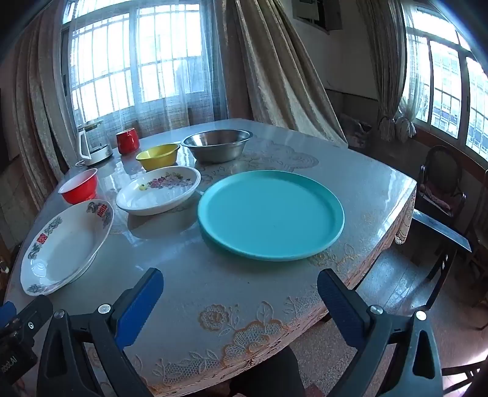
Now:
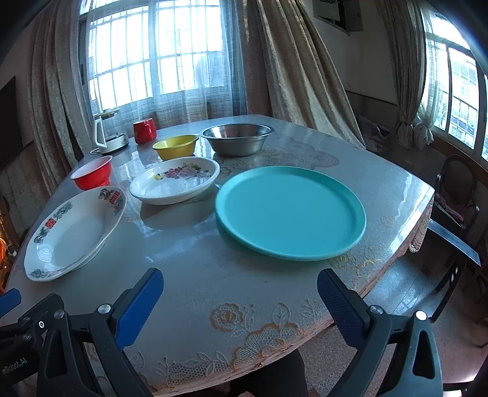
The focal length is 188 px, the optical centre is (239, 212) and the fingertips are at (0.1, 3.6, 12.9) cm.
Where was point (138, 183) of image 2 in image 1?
[124, 194]
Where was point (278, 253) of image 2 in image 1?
[259, 255]
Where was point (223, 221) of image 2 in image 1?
[205, 228]
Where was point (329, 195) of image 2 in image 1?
[309, 196]
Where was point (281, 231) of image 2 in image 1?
[261, 234]
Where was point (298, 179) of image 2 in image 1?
[278, 182]
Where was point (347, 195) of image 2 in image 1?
[325, 195]
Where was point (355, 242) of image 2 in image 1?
[334, 239]
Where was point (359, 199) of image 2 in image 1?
[337, 198]
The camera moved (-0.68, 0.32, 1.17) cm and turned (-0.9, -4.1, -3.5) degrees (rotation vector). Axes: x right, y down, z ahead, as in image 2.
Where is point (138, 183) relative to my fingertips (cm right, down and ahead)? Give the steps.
Same point in image 1: (124, 194)
Lens distortion: too large to triangulate
Depth ≈ 27.4 cm
Right of the camera ≈ -16.6 cm
Down from the camera ≈ -4.9 cm
From the fingertips = (right, down, depth) − fingertips = (-16.6, -4.9, 27.4) − (0.1, 3.6, 12.9) = (-16.7, -8.5, 14.5) cm
Between the fingers? no
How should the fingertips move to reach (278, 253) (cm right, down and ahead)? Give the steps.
Same point in image 1: (259, 255)
Lens distortion: small
With the camera's turn undone = (259, 255) rotated by (0.9, 4.1, 3.5) degrees = (270, 254)
Disparity in x = 270 − 278 = -8 px, too small to triangulate
Depth ≈ 16.8 cm
Right of the camera = (x − centre x) × depth / focal length = (278 − 239) × 16.8 / 188 = 3.5 cm
Down from the camera = (y − centre y) × depth / focal length = (253 − 212) × 16.8 / 188 = 3.7 cm
From the fingertips = (right, down, depth) − fingertips = (3.5, 3.7, 16.8) − (0.1, 3.6, 12.9) = (3.4, 0.1, 3.9) cm
Between the fingers? no
